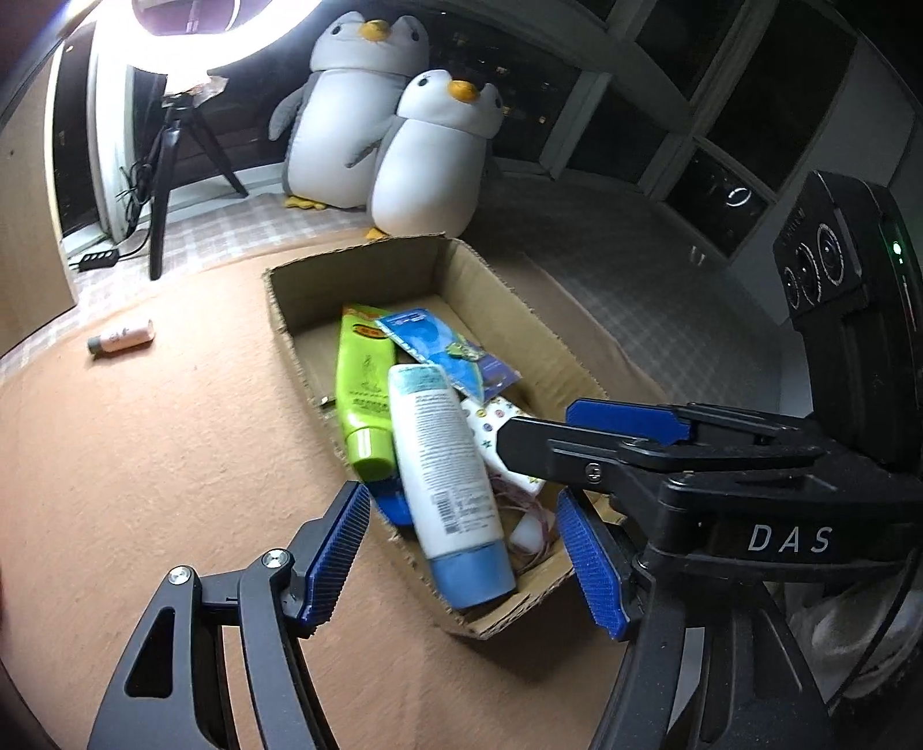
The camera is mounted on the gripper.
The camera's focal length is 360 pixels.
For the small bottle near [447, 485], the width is 1.8 inches.
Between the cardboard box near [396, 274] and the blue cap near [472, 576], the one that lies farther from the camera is the cardboard box.
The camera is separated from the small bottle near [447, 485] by 7.1 inches.
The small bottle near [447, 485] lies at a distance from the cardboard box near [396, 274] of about 7.7 inches.
